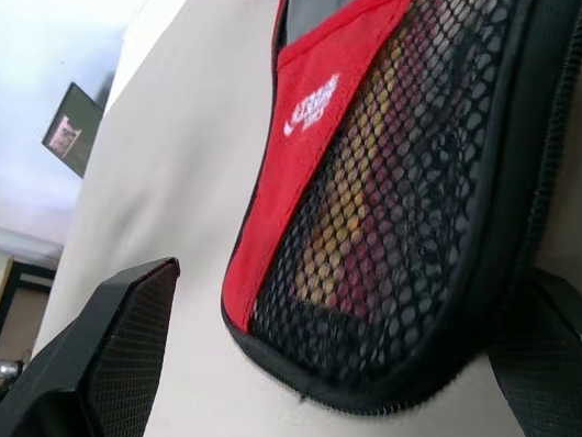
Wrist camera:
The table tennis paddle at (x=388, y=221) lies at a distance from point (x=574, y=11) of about 2 in.
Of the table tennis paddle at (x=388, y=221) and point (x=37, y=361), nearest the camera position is point (x=37, y=361).
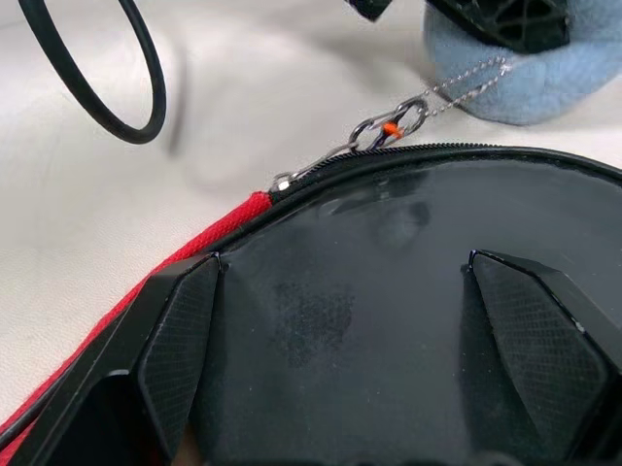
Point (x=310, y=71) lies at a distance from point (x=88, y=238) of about 4 in.
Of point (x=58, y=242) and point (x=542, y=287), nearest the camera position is point (x=542, y=287).
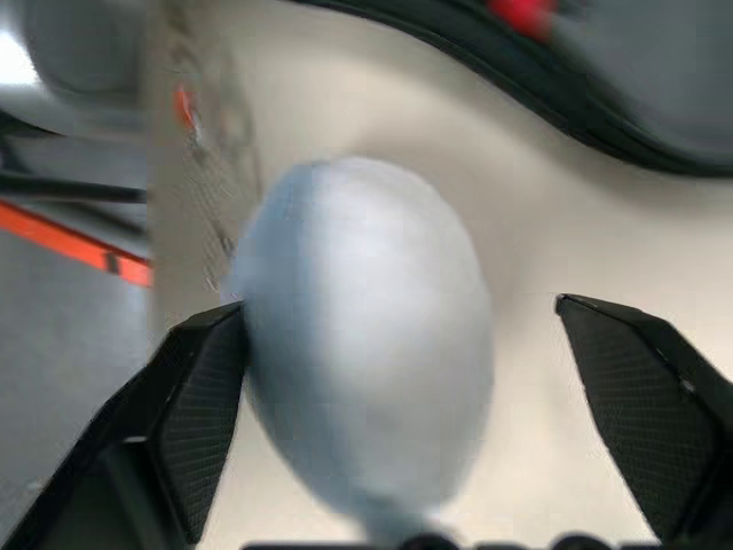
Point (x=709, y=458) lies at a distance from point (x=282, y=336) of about 3 in.
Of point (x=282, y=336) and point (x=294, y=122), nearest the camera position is point (x=282, y=336).
